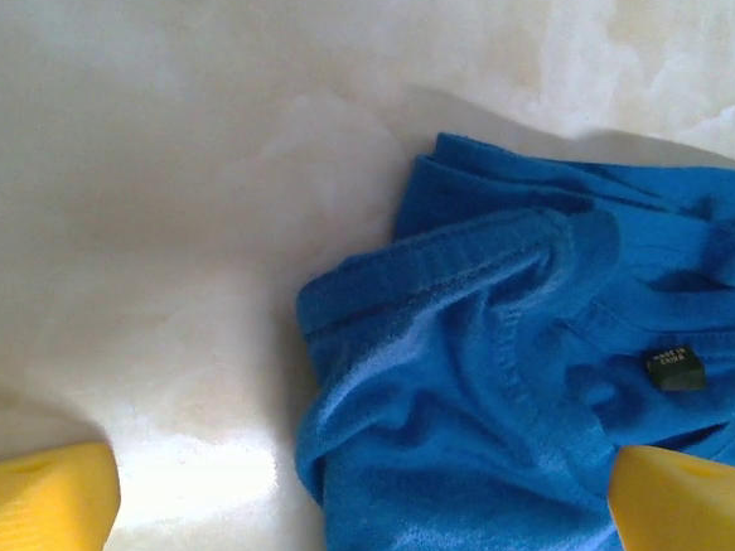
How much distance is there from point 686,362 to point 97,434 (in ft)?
0.547

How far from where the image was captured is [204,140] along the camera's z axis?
88mm

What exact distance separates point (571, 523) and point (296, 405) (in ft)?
0.288

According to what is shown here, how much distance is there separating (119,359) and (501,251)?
0.075 m

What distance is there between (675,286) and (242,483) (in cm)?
14.9

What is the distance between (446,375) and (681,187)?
107mm

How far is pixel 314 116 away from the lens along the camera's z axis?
98mm

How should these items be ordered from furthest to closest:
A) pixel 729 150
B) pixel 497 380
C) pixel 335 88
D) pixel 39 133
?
pixel 729 150 → pixel 497 380 → pixel 335 88 → pixel 39 133

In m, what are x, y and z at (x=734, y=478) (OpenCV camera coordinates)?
(0.057, 0.032, 0.076)

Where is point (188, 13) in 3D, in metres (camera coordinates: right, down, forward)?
(-0.030, -0.044, 0.083)

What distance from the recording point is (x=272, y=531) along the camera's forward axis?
114 mm

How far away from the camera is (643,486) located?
0.084m

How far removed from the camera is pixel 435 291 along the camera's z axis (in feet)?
0.306

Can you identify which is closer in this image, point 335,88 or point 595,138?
point 335,88

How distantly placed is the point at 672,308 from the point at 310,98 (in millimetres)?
135

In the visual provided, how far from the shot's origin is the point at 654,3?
0.145m

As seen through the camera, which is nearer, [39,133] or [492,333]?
[39,133]

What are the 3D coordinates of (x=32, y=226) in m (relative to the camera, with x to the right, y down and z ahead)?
(-0.053, -0.008, 0.077)

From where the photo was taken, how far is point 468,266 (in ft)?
0.315

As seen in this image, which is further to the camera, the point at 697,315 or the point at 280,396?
the point at 697,315

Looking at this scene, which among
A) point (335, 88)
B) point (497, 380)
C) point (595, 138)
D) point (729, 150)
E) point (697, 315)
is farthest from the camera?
point (729, 150)

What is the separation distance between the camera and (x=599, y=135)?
145 millimetres

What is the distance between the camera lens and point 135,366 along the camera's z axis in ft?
0.295
